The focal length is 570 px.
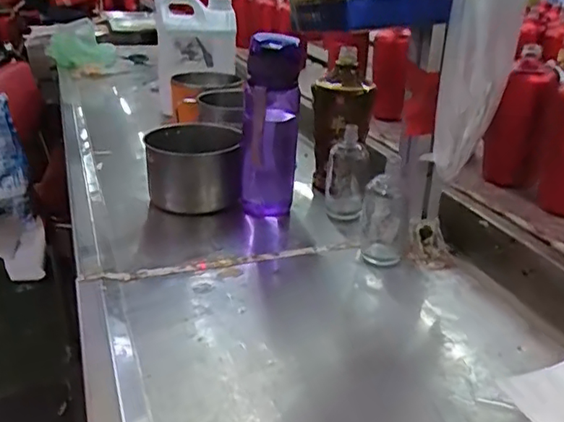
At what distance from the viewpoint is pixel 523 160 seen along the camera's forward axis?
0.74 meters

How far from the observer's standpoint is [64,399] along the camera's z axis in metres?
0.92

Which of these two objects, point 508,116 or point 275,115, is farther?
point 508,116

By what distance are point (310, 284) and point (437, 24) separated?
30.7 centimetres

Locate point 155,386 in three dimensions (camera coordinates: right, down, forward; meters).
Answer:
(-0.103, 0.143, 0.460)

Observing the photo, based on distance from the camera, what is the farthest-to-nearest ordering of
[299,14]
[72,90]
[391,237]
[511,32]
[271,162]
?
1. [72,90]
2. [271,162]
3. [391,237]
4. [299,14]
5. [511,32]

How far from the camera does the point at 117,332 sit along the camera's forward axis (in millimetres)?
516

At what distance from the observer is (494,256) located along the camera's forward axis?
64.4 centimetres

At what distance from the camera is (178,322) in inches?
20.98

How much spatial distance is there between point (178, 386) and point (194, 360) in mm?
29

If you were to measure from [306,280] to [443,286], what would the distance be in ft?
0.49

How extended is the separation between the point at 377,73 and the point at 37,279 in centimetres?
119.5

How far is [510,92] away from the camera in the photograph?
0.75 metres

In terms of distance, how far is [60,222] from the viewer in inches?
50.09

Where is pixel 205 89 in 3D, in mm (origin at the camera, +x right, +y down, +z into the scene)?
(-123, -195, 910)

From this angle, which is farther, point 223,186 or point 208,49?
point 208,49

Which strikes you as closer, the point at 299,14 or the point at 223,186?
the point at 299,14

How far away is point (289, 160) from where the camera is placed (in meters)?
0.75

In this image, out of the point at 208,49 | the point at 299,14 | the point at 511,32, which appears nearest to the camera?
the point at 511,32

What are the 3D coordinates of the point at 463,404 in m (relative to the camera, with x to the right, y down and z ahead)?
(0.146, 0.155, 0.455)

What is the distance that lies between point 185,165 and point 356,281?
0.818 feet

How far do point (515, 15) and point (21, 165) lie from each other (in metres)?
0.96

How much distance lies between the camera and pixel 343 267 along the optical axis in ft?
2.15
